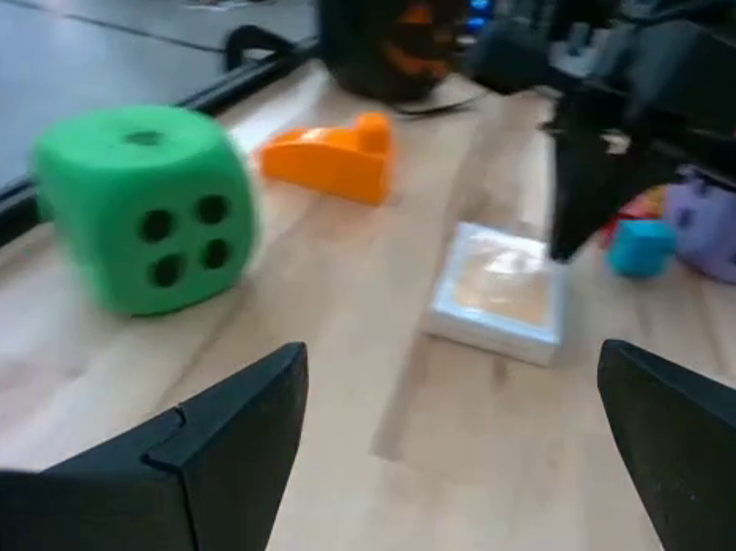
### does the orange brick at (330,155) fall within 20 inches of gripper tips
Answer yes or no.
yes

